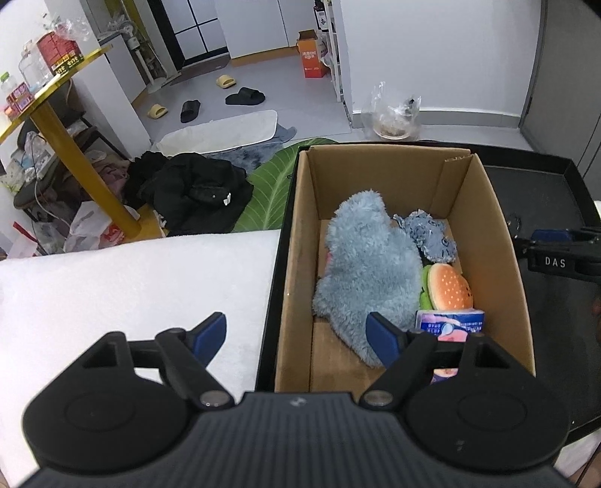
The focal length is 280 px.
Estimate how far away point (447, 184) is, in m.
0.22
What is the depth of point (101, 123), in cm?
99.2
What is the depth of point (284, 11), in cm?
146.3
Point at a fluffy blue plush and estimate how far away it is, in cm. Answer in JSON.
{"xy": [374, 266], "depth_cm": 18.8}
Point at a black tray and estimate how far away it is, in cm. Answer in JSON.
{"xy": [529, 185], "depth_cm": 26.3}
